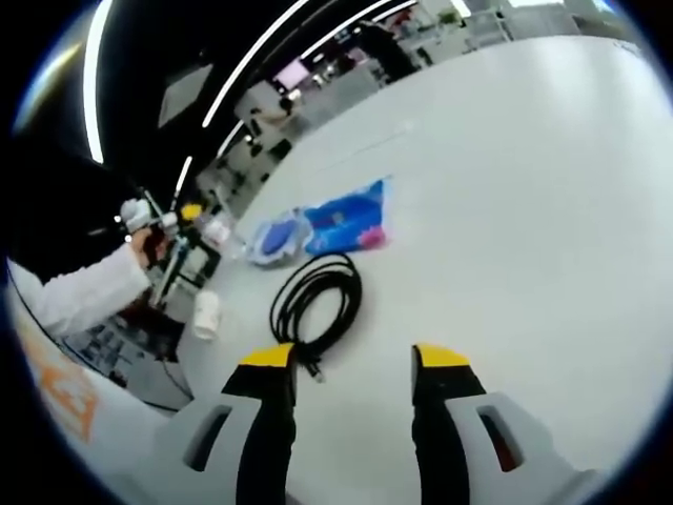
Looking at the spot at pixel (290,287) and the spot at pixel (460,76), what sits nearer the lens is the spot at pixel (290,287).
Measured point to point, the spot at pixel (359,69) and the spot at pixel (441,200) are 102.1 centimeters apart.
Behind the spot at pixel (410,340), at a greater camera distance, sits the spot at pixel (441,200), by 6.2 centimeters.
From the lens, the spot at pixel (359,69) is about 83.1 centimeters away.
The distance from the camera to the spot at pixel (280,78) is 275.5 centimeters.
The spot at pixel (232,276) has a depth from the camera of 48.6 centimeters.
